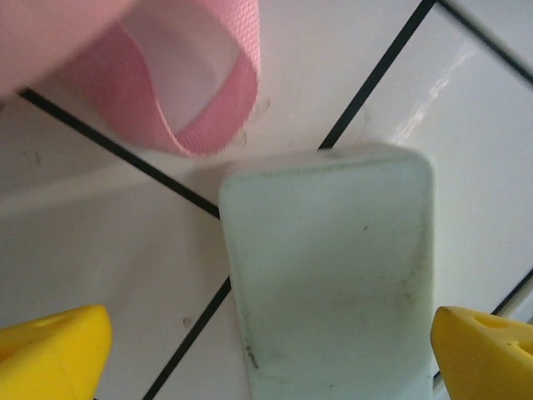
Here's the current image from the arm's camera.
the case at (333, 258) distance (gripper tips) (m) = 0.026
